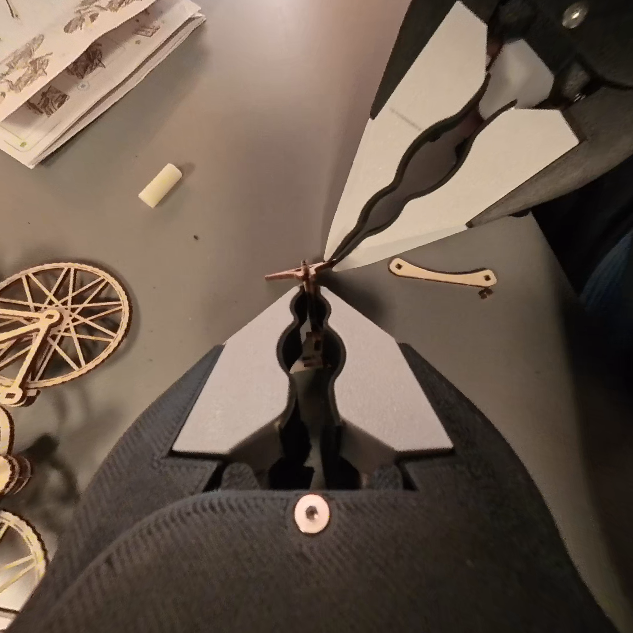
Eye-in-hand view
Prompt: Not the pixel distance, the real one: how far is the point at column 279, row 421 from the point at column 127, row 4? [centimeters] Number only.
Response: 27.6

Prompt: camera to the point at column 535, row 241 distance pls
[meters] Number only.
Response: 0.164

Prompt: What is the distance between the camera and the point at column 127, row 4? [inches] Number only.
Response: 7.3

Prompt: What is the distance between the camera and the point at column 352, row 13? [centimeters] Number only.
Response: 21.4

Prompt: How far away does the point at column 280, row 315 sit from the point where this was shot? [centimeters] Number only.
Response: 11.0

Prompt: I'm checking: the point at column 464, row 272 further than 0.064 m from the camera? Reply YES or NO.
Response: YES

